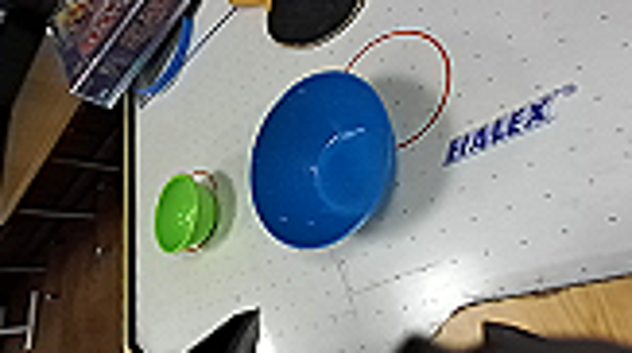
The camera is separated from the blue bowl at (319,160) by 14.8 inches.
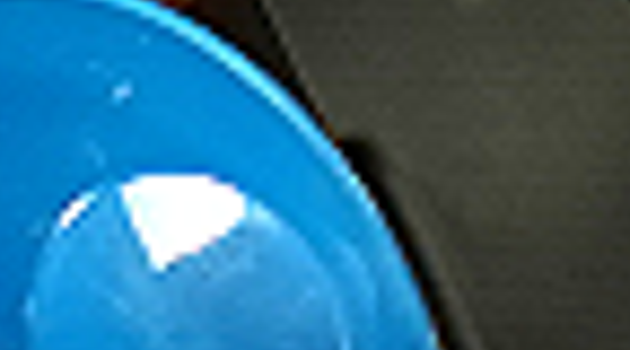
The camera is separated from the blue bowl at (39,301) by 8.2 inches.
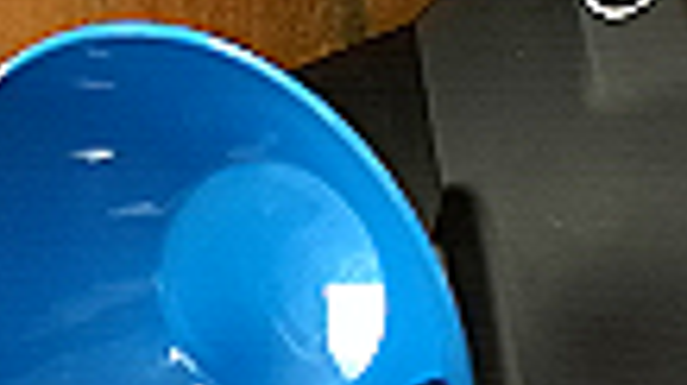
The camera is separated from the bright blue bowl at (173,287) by 7.6 inches.
